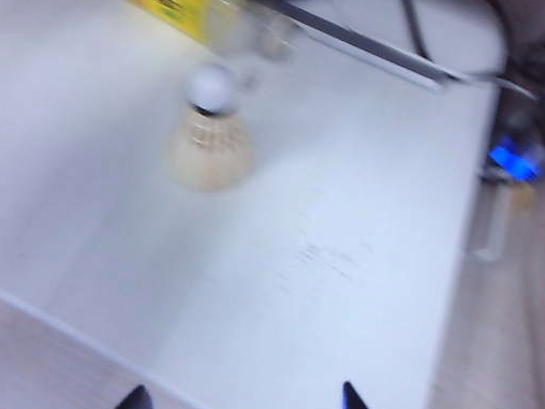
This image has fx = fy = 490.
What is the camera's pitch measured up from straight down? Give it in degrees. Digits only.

30

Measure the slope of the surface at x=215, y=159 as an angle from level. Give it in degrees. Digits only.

79

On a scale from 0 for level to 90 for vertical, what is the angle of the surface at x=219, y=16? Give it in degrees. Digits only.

85

